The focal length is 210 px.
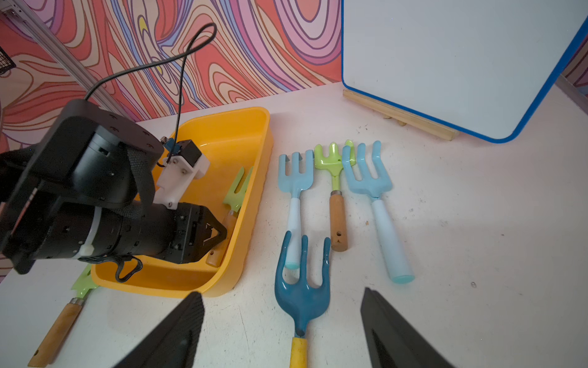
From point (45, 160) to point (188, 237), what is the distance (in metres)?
0.140

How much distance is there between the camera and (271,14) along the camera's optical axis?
488mm

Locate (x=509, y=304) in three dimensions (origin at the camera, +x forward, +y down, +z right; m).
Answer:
(0.228, 0.117, 0.224)

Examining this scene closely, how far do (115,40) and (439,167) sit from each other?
0.866 meters

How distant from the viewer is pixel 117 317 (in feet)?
1.066

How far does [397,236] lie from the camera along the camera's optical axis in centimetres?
27.7

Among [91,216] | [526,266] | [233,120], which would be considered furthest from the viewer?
[233,120]

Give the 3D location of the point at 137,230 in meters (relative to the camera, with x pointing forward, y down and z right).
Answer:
(0.219, 0.047, -0.170)

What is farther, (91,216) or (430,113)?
(430,113)

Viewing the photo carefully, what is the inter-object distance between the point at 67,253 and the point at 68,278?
13.79 inches

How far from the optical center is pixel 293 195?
1.148ft

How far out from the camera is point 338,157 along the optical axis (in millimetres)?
386

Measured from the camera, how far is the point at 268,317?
27.4 centimetres

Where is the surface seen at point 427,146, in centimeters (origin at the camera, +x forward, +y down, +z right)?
(36.6, -5.9, 22.7)

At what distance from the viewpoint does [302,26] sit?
0.499 m

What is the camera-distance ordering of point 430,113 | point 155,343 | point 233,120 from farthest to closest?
point 233,120
point 430,113
point 155,343

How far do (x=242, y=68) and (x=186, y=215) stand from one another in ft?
1.581

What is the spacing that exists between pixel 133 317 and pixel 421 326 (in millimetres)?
402

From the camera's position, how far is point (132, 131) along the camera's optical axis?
18.7 cm

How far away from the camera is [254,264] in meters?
0.320

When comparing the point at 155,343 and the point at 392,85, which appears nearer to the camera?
the point at 155,343

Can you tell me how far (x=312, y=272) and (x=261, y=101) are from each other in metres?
0.472

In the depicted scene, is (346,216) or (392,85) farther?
(392,85)
